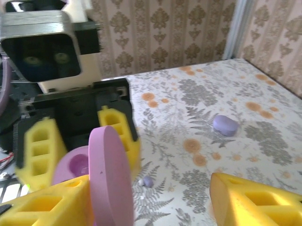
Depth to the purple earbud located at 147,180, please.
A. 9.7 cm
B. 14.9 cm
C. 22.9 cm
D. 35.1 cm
D.

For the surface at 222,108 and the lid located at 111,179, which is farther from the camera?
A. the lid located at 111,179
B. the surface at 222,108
B.

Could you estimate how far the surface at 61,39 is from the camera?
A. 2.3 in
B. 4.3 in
B.

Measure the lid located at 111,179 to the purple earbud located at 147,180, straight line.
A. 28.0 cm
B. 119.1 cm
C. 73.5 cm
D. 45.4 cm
A.

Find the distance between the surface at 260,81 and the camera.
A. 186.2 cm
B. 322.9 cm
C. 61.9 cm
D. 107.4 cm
C.

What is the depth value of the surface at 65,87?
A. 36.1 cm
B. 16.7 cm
B.

